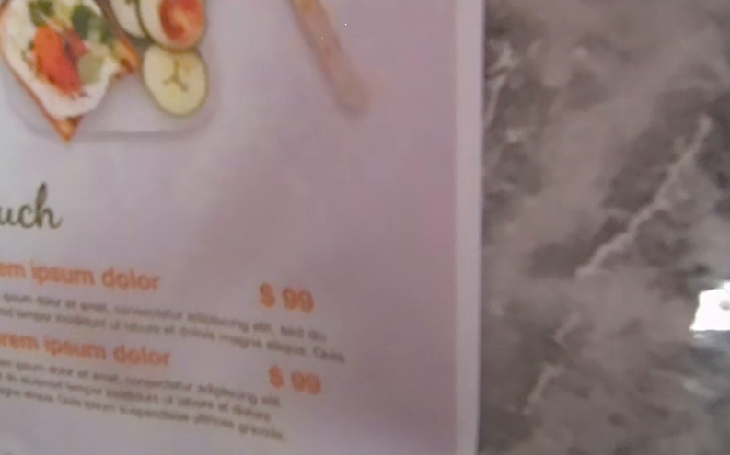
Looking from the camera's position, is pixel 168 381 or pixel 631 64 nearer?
pixel 631 64

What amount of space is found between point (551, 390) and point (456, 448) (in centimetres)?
1.7

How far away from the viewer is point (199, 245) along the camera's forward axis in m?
0.096

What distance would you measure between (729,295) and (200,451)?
0.277ft

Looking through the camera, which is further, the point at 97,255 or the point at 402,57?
the point at 97,255

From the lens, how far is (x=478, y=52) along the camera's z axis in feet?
0.253

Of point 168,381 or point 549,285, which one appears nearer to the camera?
point 549,285

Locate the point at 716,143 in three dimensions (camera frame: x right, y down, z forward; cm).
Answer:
(3.9, -0.9, 7.7)

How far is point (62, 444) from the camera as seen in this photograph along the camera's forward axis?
0.119 meters

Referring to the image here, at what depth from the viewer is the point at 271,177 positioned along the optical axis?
0.089 m

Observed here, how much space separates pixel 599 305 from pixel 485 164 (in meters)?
0.023

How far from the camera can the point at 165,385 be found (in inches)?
4.25

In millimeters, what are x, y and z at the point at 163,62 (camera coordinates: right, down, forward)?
(-29, -22, 85)

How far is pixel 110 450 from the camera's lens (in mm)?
117

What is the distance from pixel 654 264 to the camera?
0.084 m

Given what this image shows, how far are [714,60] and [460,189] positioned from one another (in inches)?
1.21

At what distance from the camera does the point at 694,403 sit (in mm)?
90

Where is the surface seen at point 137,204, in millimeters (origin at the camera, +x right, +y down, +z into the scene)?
(-37, -4, 95)

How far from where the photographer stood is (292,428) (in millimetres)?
105

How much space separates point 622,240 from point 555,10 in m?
0.028

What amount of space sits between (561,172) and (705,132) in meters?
0.016
